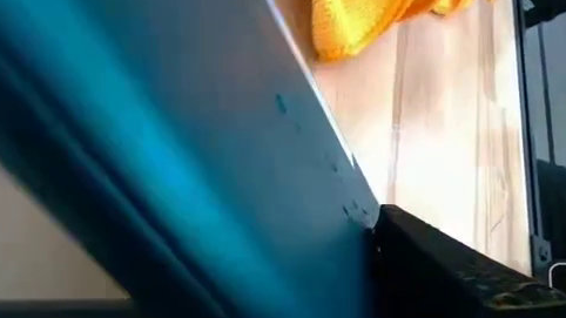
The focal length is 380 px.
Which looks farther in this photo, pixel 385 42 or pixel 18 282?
pixel 385 42

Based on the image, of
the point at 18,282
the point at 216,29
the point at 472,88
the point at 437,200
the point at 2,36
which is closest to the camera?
the point at 2,36

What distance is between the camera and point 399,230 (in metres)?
0.087

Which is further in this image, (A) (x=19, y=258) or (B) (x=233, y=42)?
(A) (x=19, y=258)

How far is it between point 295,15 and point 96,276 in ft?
0.402

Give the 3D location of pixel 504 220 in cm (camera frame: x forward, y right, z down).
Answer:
(23.3, 13.9, 3.8)

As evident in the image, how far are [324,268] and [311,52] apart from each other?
113mm

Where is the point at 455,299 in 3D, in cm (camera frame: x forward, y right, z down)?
(6.4, 3.0, 2.4)

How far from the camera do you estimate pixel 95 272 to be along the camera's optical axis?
0.103m

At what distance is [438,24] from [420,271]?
0.661ft

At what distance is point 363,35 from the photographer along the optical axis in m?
0.181

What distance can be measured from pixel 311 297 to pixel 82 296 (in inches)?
2.67

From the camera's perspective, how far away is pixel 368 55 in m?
0.186

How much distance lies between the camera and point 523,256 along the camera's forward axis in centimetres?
23.8

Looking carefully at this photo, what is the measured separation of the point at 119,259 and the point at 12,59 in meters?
0.026

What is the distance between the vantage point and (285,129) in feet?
0.256

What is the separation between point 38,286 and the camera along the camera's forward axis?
0.313 ft

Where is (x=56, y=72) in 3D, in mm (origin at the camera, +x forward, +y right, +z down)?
(40, -23, -9)

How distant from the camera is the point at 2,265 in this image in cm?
9.3

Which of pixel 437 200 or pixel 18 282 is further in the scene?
pixel 437 200

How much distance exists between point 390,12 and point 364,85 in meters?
0.041

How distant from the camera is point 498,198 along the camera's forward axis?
234 millimetres

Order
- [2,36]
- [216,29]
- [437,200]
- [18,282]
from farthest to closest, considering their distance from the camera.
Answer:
[437,200]
[18,282]
[216,29]
[2,36]
